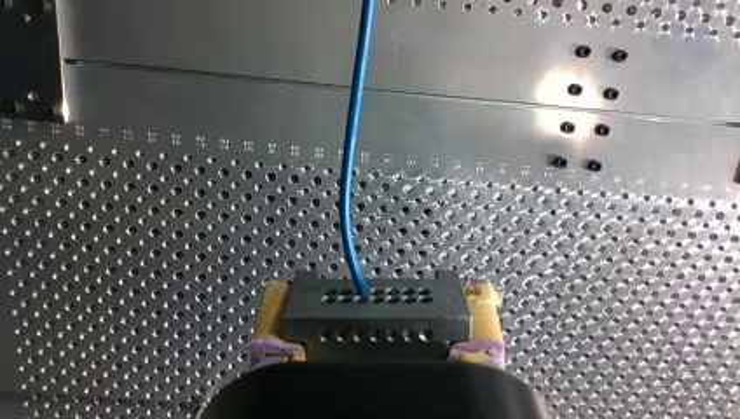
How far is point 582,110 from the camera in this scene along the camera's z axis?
0.440 m

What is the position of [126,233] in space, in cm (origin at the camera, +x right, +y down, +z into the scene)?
(-21.7, 0.8, 46.7)

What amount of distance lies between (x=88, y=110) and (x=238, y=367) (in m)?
0.265

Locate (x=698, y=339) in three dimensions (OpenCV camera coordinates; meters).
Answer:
(0.315, 0.111, 0.508)

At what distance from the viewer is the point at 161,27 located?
0.415 m

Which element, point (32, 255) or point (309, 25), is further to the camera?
point (32, 255)

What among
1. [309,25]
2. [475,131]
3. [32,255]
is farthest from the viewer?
[32,255]

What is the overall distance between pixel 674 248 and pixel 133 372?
52.0 centimetres

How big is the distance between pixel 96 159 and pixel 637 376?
54.0 centimetres

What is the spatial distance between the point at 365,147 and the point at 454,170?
3.12 inches

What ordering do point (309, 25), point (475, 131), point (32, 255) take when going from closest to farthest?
point (309, 25)
point (475, 131)
point (32, 255)

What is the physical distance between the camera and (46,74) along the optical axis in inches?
16.56

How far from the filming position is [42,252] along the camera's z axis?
471 millimetres

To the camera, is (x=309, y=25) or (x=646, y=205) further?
(x=646, y=205)

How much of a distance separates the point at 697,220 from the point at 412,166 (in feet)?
0.853

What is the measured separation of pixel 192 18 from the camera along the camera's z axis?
41.3 centimetres

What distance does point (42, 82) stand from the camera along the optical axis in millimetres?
422

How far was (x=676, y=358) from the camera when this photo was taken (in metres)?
0.514

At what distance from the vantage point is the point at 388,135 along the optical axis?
443 mm

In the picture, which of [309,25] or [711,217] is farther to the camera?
[711,217]

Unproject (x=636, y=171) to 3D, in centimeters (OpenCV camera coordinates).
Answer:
(22.8, -4.5, 45.6)

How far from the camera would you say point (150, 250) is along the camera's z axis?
1.548 ft

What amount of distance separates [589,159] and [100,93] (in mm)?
411
